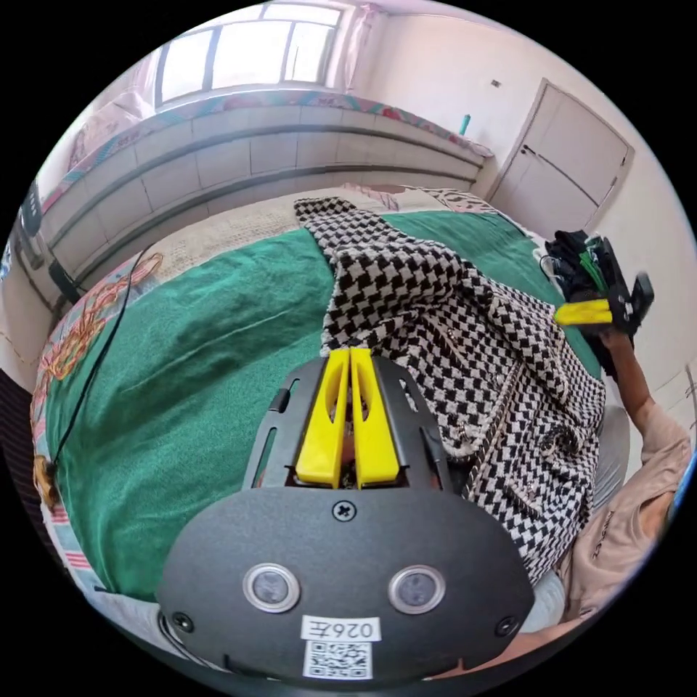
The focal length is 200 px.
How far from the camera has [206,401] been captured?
0.22 metres

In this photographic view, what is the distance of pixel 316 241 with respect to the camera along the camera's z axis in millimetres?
341

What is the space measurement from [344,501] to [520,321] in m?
0.38

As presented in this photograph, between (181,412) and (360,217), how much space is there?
469mm

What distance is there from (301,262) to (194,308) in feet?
0.60

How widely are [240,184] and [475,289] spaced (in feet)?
3.60

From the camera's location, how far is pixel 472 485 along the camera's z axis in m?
0.17

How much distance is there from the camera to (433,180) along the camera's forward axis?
4.657 feet

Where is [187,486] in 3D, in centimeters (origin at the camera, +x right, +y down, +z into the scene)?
(-19.1, 15.5, 16.1)

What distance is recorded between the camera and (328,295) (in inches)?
12.04

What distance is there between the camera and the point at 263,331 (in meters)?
0.27

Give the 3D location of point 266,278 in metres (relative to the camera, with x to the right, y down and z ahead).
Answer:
(-0.130, -0.115, 0.287)

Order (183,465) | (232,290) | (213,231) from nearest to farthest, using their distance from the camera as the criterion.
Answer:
1. (183,465)
2. (232,290)
3. (213,231)

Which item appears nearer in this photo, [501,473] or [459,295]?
[501,473]

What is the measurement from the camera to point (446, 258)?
266mm

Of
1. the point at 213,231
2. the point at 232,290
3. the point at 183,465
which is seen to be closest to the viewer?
the point at 183,465

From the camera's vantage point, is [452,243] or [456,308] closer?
[456,308]

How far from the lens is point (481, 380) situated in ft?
0.85

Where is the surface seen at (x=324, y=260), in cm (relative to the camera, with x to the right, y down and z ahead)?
(-4.4, -15.8, 32.5)

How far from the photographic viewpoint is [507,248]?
57.1cm

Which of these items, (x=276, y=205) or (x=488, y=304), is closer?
(x=488, y=304)

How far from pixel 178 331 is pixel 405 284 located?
12.46 inches

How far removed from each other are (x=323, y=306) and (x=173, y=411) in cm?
26.3
